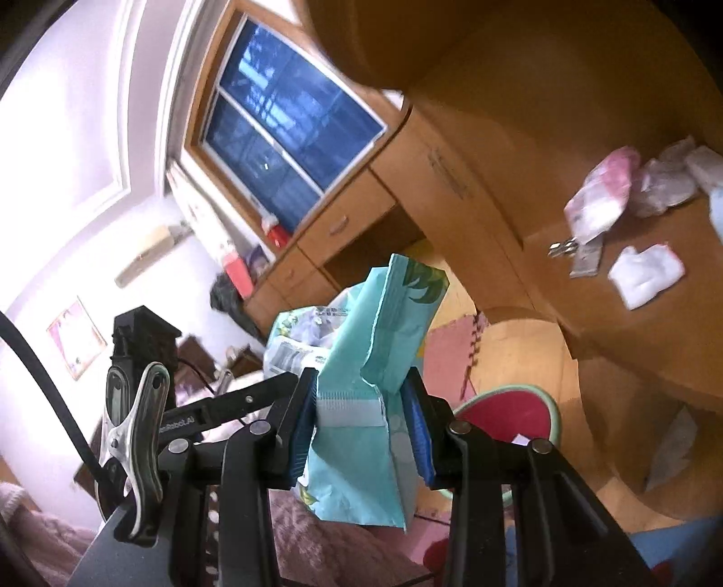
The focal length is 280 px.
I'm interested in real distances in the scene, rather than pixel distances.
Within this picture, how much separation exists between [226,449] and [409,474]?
0.279 ft

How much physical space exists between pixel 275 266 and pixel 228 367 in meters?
1.442

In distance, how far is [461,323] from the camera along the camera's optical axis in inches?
48.07

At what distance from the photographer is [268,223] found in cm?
212.0

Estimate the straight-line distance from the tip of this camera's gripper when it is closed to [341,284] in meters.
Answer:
1.316

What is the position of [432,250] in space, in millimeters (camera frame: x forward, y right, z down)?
(1369, 351, -281)

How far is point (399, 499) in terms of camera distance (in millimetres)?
106

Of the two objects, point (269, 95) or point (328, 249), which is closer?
point (328, 249)

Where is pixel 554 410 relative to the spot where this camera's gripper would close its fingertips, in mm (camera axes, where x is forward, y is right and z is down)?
(214, 301, 129)

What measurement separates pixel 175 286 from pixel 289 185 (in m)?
1.712

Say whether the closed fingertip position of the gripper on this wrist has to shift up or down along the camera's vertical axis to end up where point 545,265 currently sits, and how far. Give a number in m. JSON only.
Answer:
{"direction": "up", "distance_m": 0.090}

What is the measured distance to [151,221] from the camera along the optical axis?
2.447 m

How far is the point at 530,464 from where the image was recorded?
0.202 ft

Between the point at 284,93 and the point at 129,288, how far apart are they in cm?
250.6

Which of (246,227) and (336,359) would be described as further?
(246,227)

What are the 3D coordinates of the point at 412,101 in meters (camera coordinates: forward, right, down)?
(0.355, 0.079, -0.328)

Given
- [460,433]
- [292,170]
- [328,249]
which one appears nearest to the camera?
[460,433]

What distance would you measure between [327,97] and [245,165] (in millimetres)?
1127

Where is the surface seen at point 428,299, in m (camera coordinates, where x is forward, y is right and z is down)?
(0.115, 0.027, -0.003)

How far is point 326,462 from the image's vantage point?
0.108 m

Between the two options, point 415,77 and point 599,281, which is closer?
point 599,281

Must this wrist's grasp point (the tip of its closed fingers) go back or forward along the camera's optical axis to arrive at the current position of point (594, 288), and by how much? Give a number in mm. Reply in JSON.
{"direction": "forward", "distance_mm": 87}

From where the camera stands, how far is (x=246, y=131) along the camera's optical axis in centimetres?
181.3

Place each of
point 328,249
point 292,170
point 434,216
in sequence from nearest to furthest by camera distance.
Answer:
1. point 434,216
2. point 328,249
3. point 292,170

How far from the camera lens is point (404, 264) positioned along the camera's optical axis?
116 millimetres

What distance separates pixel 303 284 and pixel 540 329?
1226 mm

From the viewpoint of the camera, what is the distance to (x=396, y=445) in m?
0.110
